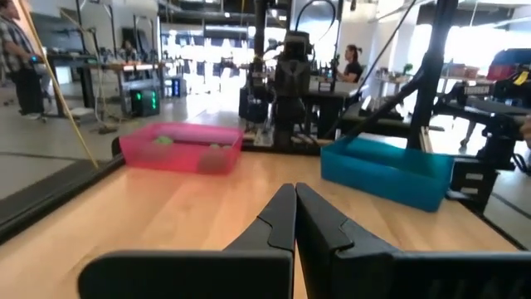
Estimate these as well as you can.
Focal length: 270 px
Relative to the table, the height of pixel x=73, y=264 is 0.0 centimeters.
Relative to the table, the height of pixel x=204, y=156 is 4.0 centimeters.
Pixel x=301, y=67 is 23.5 centimeters above the table.
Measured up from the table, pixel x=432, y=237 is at 0.0 centimeters.
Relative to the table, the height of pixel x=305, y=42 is 28.5 centimeters.
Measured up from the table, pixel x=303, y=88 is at 19.4 centimeters.
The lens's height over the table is 24.9 centimeters.
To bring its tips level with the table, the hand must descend 19.5 centimeters.
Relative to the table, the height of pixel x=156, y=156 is 3.0 centimeters.
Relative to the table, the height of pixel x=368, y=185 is 1.9 centimeters.
